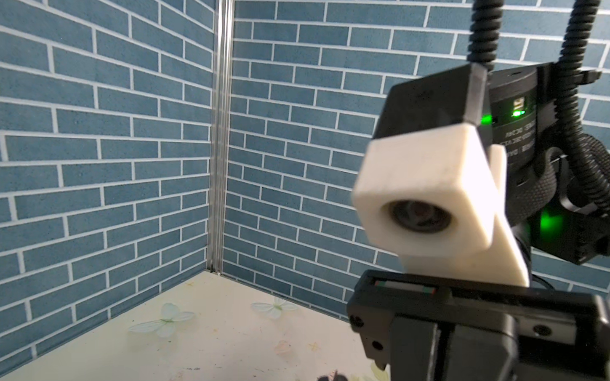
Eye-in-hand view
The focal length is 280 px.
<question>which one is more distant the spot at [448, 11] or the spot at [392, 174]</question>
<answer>The spot at [448, 11]</answer>
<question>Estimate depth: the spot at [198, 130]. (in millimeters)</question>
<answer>768 mm</answer>
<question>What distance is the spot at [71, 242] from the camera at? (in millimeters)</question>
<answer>536 mm</answer>
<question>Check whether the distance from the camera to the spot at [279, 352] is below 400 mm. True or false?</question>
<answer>False</answer>
